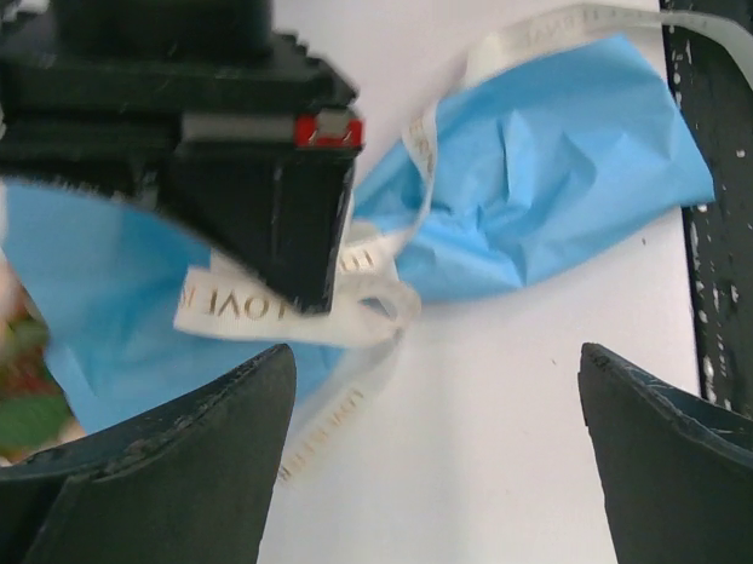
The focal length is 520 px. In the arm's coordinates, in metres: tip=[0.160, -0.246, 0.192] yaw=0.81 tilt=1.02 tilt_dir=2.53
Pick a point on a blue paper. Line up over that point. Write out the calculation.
Blue paper: at (572, 160)
Where the gripper would land: (508, 354)
Error right in the image ≈ 0.043 m
Error up in the image ≈ 0.107 m
Image right, in the arm's axes = (cos(yaw), sin(yaw)) = (cos(0.81), sin(0.81)) = (0.689, 0.724)
Image up, in the arm's axes = (-sin(yaw), cos(yaw)) = (-0.724, 0.689)
Move = error right × image right + error up × image up = 0.043 × (0.689, 0.724) + 0.107 × (-0.724, 0.689) = (-0.048, 0.105) m
Target = tip + move = (0.160, -0.246) + (-0.048, 0.105) = (0.112, -0.141) m
Distance to move = √((-0.048)² + 0.105²) = 0.115 m
Lined up to begin with (within 0.02 m)? 0.115 ≥ 0.02, so no
